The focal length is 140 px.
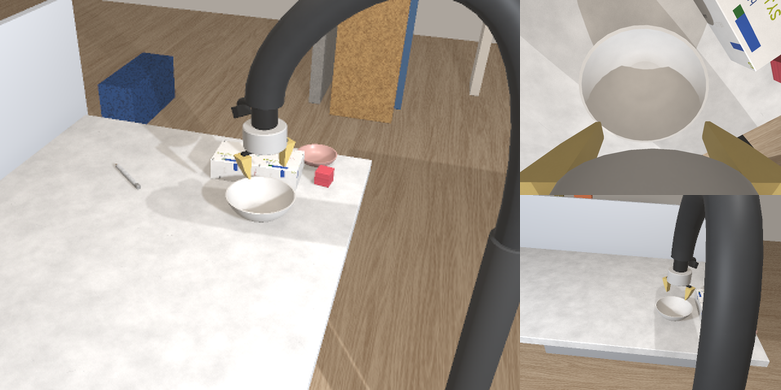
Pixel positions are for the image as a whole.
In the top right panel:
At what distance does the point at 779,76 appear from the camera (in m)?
0.183

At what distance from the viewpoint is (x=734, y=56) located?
164 mm

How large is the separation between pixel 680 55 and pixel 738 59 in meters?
0.066

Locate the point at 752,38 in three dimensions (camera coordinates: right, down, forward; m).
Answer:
(0.092, -0.054, 0.126)

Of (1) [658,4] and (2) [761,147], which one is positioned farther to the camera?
(2) [761,147]

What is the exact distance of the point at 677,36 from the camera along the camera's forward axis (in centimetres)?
12.8

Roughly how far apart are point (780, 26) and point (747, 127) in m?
0.172

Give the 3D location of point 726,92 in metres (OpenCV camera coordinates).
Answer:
(0.113, -0.007, 0.208)

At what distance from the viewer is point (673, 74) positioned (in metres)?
0.186

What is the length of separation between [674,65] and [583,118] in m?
0.164

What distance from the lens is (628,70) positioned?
0.184m

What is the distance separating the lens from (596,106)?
0.175 m

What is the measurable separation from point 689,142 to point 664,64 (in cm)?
15.5

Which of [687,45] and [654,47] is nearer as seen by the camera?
[687,45]

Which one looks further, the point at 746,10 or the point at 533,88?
the point at 533,88

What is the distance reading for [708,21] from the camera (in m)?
0.156

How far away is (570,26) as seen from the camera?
162mm
